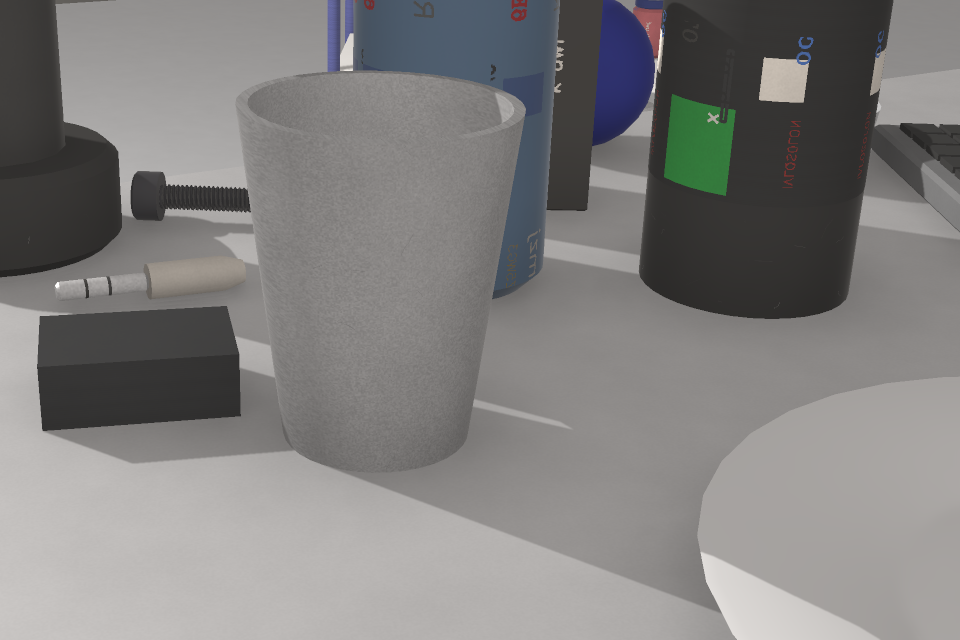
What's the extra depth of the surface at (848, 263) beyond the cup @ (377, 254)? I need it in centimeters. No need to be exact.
Around 16 cm
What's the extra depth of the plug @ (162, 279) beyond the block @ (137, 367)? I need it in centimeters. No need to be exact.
Around 9 cm
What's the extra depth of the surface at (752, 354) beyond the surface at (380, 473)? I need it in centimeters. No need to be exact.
Around 8 cm
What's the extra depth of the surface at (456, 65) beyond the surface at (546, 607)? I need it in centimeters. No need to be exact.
Around 13 cm
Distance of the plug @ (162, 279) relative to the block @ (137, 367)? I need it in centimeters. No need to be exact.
Around 9 cm
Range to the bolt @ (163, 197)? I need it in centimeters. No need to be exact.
Around 55 cm
